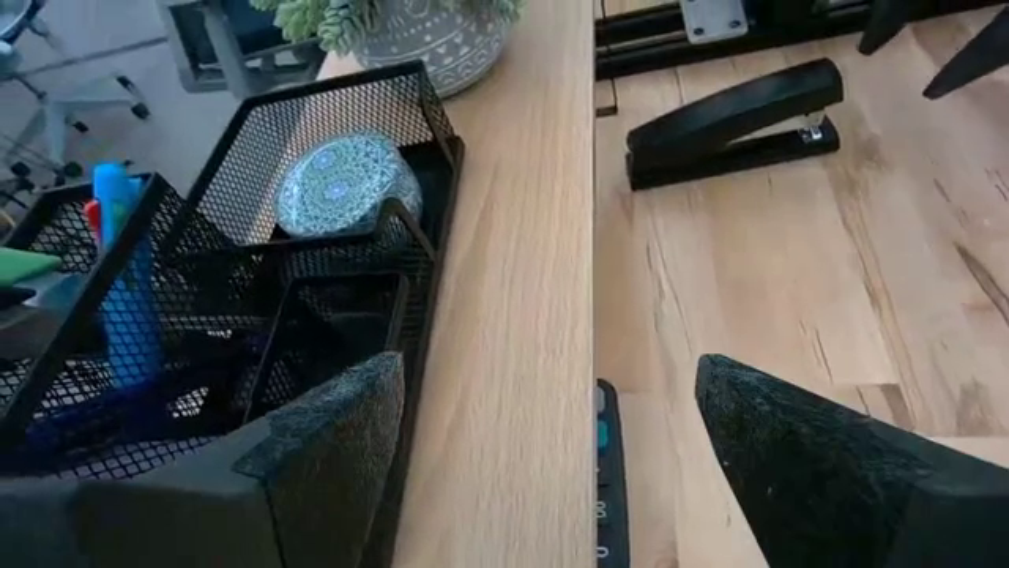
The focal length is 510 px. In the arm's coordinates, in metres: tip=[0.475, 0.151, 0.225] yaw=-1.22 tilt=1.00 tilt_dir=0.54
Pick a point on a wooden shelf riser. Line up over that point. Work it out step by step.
Wooden shelf riser: at (521, 237)
Spot straight below the gripper: (605, 478)
Error right in the picture: about -0.026 m
Error up in the picture: about 0.107 m
Picture right, in the arm's axes = (cos(yaw), sin(yaw)) = (cos(-1.22), sin(-1.22)) = (0.344, -0.939)
Picture up, in the arm's axes = (-sin(yaw), cos(yaw)) = (0.939, 0.344)
Move = error right * picture right + error up * picture up = -0.026 * (0.344, -0.939) + 0.107 * (0.939, 0.344) = (0.092, 0.061) m
New position = tip + move = (0.475, 0.151) + (0.092, 0.061) = (0.567, 0.212) m
Length of the move = sqrt(0.092^2 + 0.061^2) = 0.110 m
Lined up before the move (within 0.02 m)? 0.110 >= 0.02, so no
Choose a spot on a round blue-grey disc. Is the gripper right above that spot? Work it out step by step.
Round blue-grey disc: at (344, 182)
Spot straight below the gripper: (605, 478)
Error right in the picture: about -0.093 m
Error up in the picture: about 0.118 m
Picture right, in the arm's axes = (cos(yaw), sin(yaw)) = (cos(-1.22), sin(-1.22)) = (0.344, -0.939)
Picture up, in the arm's axes = (-sin(yaw), cos(yaw)) = (0.939, 0.344)
Move = error right * picture right + error up * picture up = -0.093 * (0.344, -0.939) + 0.118 * (0.939, 0.344) = (0.079, 0.128) m
New position = tip + move = (0.475, 0.151) + (0.079, 0.128) = (0.554, 0.279) m
Length of the move = sqrt(0.079^2 + 0.128^2) = 0.150 m
Lined up (within 0.02 m)? 0.150 >= 0.02, so no
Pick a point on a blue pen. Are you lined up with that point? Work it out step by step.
Blue pen: at (128, 272)
Spot straight below the gripper: (605, 478)
Error right in the picture: about -0.122 m
Error up in the picture: about 0.042 m
Picture right, in the arm's axes = (cos(yaw), sin(yaw)) = (cos(-1.22), sin(-1.22)) = (0.344, -0.939)
Picture up, in the arm's axes = (-sin(yaw), cos(yaw)) = (0.939, 0.344)
Move = error right * picture right + error up * picture up = -0.122 * (0.344, -0.939) + 0.042 * (0.939, 0.344) = (-0.003, 0.129) m
New position = tip + move = (0.475, 0.151) + (-0.003, 0.129) = (0.472, 0.280) m
Length of the move = sqrt((-0.003)^2 + 0.129^2) = 0.129 m
Lined up (within 0.02 m)? 0.129 >= 0.02, so no
